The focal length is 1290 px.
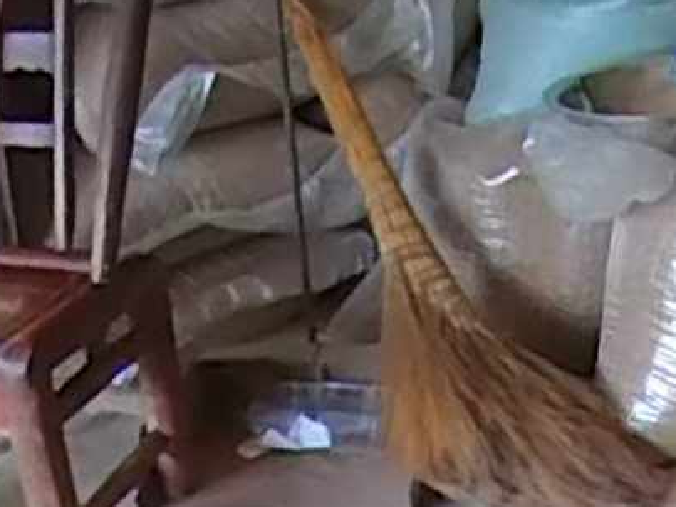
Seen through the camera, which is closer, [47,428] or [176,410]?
[47,428]

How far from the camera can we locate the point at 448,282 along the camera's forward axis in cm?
153.1

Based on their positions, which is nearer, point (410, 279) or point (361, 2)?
point (410, 279)

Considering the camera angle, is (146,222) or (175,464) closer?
(175,464)

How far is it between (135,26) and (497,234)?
1.754 ft

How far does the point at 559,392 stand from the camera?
56.82 inches

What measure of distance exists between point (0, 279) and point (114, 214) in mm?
197

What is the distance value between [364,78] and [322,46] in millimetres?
200

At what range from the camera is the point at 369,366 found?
1570 mm

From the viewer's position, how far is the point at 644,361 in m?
1.437

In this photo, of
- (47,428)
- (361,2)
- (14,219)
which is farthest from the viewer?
(361,2)

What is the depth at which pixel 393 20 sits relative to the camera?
68.96 inches

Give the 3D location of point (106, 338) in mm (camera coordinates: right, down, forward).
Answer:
(-243, 89, 1377)

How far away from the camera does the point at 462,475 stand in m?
1.363

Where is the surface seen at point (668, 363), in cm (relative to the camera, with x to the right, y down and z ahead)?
(37.2, 12.4, 142.7)

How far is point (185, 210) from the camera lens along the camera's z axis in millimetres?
1660

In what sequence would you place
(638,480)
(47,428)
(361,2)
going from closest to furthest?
(47,428) → (638,480) → (361,2)

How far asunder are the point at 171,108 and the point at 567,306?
546 mm

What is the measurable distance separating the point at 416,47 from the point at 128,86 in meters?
0.553

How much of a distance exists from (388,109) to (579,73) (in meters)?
0.275

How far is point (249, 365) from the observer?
1.632m

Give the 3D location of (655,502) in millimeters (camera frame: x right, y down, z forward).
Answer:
(344, 270, 1376)

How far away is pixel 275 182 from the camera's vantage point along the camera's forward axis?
5.524 ft
